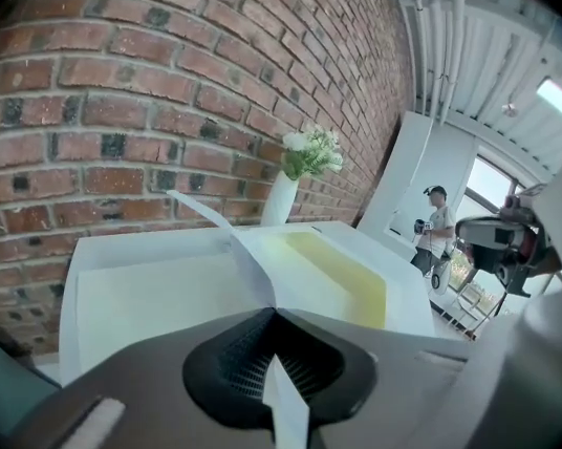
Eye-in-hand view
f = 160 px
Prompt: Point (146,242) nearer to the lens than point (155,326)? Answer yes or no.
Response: No

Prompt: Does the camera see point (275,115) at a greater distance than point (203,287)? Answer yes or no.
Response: Yes

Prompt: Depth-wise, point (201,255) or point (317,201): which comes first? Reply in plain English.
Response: Should be point (201,255).

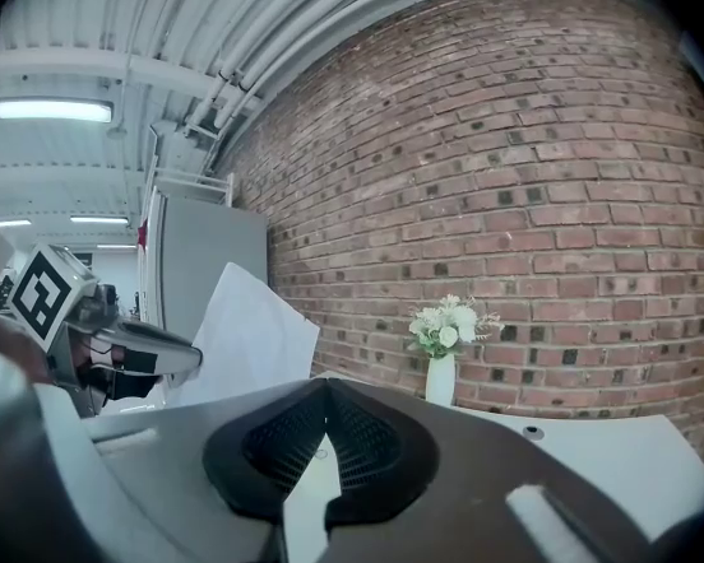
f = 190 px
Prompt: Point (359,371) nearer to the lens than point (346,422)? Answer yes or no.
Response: No

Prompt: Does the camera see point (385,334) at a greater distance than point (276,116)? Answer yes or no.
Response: No

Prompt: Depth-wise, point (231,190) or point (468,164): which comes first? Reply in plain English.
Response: Should be point (468,164).

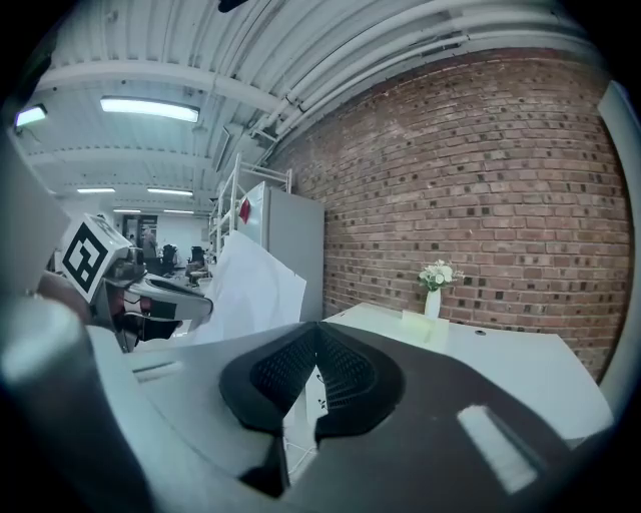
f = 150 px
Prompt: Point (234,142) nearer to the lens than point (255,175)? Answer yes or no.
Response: No

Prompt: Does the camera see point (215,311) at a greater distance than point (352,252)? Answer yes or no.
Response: No

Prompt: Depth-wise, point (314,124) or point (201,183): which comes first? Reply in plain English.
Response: Should be point (314,124).

